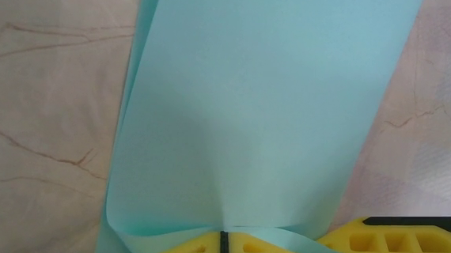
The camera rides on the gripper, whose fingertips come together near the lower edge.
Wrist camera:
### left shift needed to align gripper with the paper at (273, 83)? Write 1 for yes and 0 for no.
0

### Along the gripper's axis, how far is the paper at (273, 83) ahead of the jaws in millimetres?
Approximately 18 millimetres.

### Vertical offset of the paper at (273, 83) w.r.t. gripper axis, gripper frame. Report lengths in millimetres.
That's 46 millimetres up, gripper frame.

